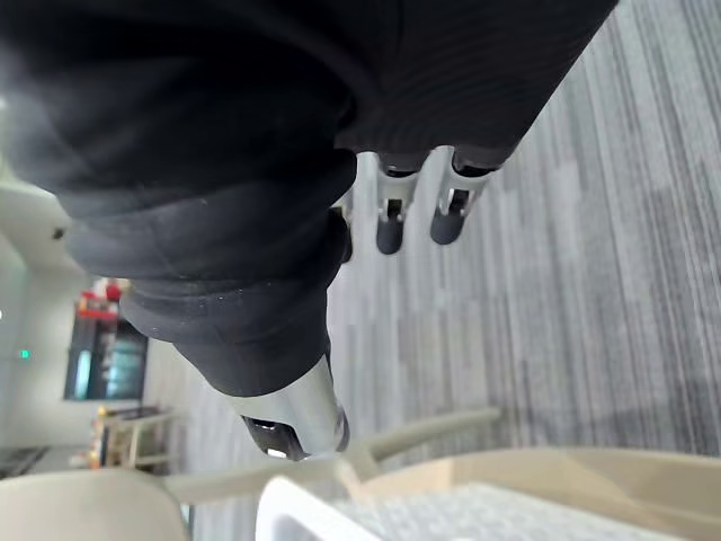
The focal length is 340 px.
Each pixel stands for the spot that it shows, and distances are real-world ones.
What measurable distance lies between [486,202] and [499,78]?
75.5 centimetres

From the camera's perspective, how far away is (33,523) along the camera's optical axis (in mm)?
255

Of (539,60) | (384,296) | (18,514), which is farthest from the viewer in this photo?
(384,296)

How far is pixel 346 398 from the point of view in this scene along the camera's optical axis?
1.128 m

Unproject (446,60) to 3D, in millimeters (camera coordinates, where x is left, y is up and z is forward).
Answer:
(-16, 37, 57)

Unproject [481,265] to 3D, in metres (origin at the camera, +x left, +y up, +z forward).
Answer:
(-0.283, 0.040, 0.744)

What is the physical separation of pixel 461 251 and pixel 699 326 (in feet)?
1.400

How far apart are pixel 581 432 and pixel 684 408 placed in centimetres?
14.5

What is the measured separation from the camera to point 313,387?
0.098 meters

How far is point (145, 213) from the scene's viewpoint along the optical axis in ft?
0.152

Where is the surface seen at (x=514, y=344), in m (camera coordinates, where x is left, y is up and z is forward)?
(-0.315, -0.117, 0.661)

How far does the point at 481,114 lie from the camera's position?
0.072 metres

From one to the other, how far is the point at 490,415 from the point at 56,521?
2.143 feet

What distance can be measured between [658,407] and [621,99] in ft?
1.562

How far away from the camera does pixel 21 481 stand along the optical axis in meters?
0.287

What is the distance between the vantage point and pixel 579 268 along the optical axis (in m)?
0.578

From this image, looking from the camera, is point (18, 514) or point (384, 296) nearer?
point (18, 514)

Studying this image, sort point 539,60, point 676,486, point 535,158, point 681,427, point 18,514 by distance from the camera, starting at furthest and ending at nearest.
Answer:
point 535,158
point 681,427
point 18,514
point 676,486
point 539,60

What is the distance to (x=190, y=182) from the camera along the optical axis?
0.045 meters

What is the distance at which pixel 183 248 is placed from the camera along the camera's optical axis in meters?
0.049

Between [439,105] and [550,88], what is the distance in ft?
0.083

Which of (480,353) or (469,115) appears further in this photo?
(480,353)

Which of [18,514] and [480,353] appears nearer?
[18,514]
